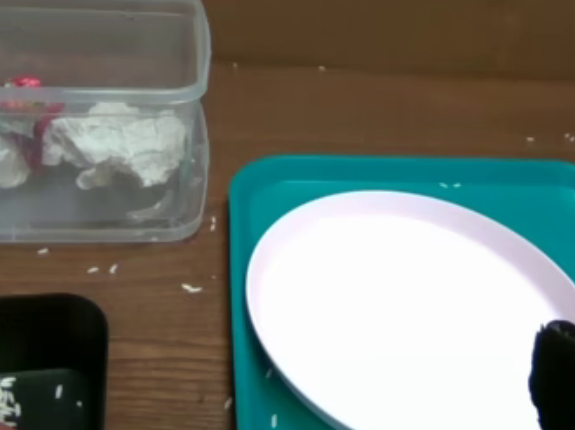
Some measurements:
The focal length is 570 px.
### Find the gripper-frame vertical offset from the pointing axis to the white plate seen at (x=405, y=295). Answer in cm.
Down: 15.1 cm

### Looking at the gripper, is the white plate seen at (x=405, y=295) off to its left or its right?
Right

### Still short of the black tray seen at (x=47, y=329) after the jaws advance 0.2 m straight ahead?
No

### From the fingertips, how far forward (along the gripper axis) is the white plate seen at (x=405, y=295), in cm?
18.4 cm

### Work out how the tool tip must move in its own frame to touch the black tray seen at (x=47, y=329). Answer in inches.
Left: 3.9 in, down: 4.7 in and forward: 4.9 in

